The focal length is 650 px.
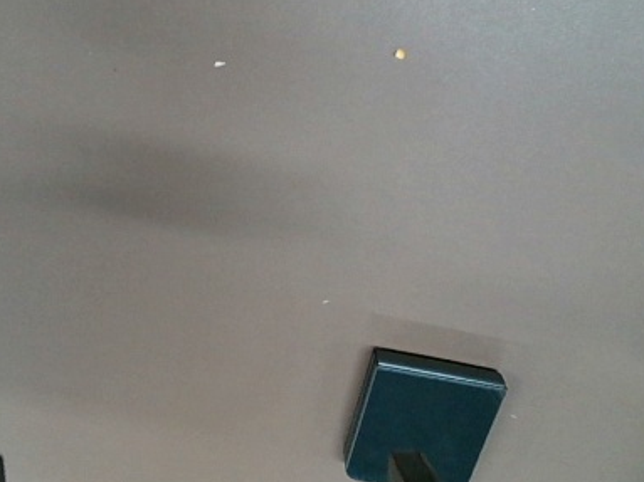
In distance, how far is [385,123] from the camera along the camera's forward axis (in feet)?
1.018

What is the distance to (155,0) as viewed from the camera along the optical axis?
285 mm

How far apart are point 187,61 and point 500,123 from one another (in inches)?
5.81

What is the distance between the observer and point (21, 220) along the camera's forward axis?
32.9 centimetres

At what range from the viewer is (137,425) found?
1.261ft

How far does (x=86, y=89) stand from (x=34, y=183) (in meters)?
0.059

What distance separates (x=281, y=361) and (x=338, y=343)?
0.034 meters

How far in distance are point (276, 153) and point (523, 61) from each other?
0.389 feet

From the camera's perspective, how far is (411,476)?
0.138m

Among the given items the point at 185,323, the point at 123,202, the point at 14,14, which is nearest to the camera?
the point at 14,14

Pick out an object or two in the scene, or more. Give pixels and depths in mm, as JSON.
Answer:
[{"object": "phone", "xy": [426, 413], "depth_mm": 365}]

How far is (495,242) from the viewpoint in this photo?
0.336m

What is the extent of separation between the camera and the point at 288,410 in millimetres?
379

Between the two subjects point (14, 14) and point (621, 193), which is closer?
point (14, 14)

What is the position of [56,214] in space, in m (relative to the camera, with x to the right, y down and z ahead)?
(-0.140, -0.014, 0.328)

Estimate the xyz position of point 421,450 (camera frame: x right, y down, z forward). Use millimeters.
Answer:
(54, 118, 375)

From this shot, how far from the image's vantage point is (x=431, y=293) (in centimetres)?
34.8
